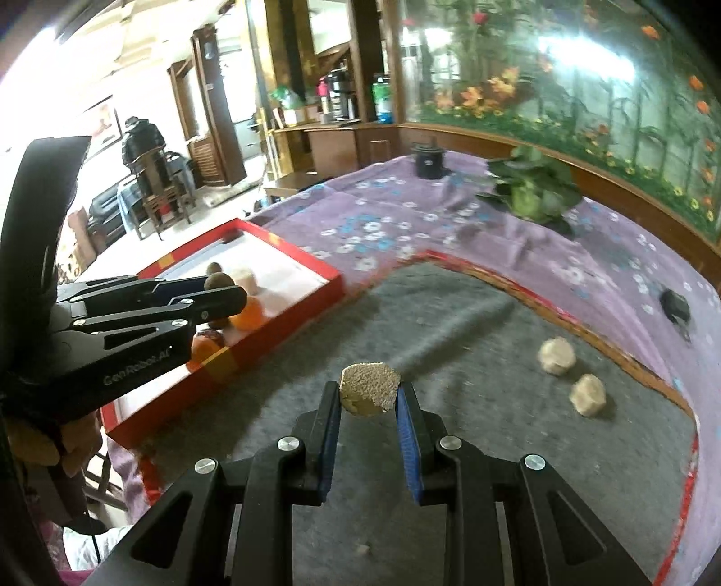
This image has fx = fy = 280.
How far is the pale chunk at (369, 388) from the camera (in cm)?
12.7
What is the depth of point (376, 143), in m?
1.326
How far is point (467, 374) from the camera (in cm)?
19.7
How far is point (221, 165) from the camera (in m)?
2.960
